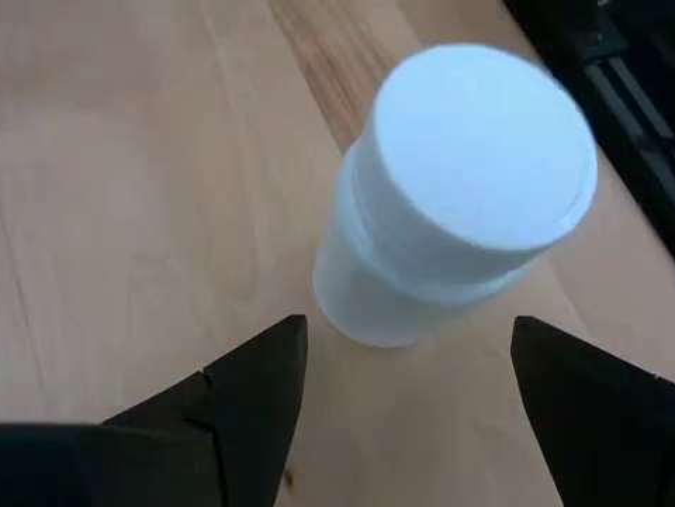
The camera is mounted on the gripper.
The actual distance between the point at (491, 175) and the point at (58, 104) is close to 12.8 cm.
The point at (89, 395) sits 10.7 cm from the camera.
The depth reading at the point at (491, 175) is 6.0 cm.
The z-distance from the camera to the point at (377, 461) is 11.1 cm.
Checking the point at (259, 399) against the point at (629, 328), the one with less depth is the point at (259, 399).
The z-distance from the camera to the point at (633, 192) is 15.7 cm.
